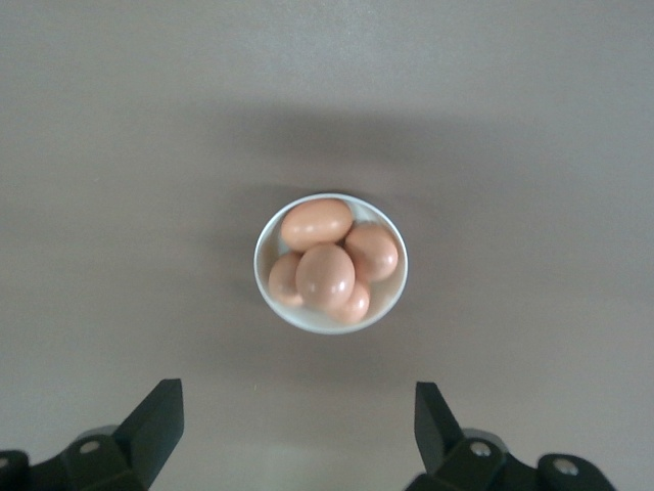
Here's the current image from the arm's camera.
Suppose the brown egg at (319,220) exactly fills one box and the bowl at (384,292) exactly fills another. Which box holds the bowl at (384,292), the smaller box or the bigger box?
the bigger box
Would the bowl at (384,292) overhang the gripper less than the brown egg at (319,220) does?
no
